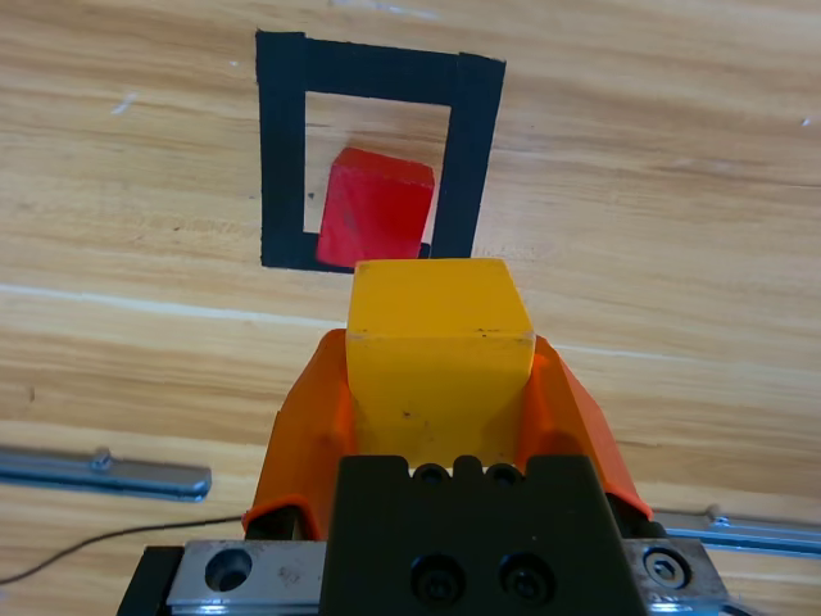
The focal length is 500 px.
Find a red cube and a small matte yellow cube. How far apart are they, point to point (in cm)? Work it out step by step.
Red cube: at (377, 202), depth: about 19.2 cm
Small matte yellow cube: at (440, 340), depth: about 11.1 cm
Offset in the image plane: about 5.3 cm
Depth offset = 19.2 - 11.1 = 8.1 cm
Straight-line distance = sqrt(offset in the image plane^2 + depth offset^2) = sqrt(5.3^2 + 8.1^2) = 9.7 cm
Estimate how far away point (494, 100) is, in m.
0.213
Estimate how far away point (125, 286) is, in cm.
25.7
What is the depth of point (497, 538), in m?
0.069
